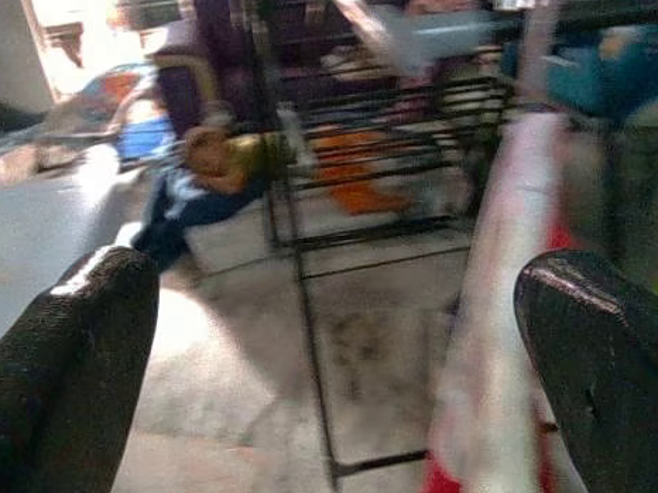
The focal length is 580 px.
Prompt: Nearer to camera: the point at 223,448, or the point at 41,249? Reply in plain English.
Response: Should be the point at 41,249.

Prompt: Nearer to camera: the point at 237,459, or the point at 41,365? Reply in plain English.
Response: Should be the point at 41,365.

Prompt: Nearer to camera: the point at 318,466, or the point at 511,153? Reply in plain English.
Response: Should be the point at 511,153.

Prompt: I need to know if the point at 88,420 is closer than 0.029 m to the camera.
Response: nope

